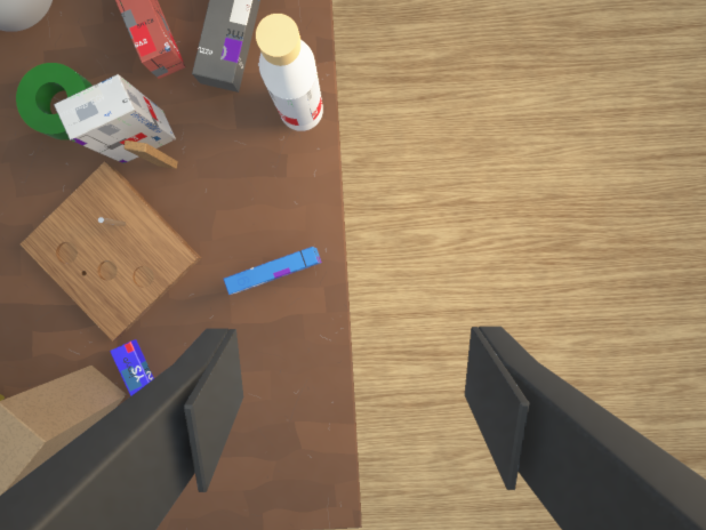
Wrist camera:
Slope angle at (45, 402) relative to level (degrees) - 90 deg
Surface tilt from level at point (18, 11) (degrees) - 79 deg
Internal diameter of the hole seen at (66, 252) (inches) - 0.9in
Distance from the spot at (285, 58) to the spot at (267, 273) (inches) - 6.9in
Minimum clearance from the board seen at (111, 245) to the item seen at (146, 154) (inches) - 1.3in
